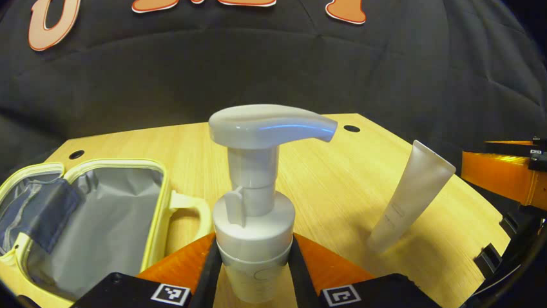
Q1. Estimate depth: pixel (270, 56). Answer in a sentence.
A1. Relative to the camera, pixel (270, 56) sits at a depth of 0.547 m.

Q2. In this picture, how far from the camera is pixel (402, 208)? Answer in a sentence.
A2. The camera is separated from pixel (402, 208) by 0.198 m.

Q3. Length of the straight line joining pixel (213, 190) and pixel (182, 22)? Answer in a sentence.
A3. A straight line from pixel (213, 190) to pixel (182, 22) would be 0.481 m long.

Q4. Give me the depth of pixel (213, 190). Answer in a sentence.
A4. In camera coordinates, pixel (213, 190) has a depth of 0.367 m.

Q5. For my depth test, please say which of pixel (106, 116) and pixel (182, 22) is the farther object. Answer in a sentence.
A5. Of pixel (106, 116) and pixel (182, 22), the more distant from the viewpoint is pixel (106, 116).

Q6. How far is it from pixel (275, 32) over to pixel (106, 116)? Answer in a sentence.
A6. The actual distance between pixel (275, 32) and pixel (106, 116) is close to 0.615 m.

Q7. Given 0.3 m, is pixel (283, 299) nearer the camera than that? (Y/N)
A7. Y

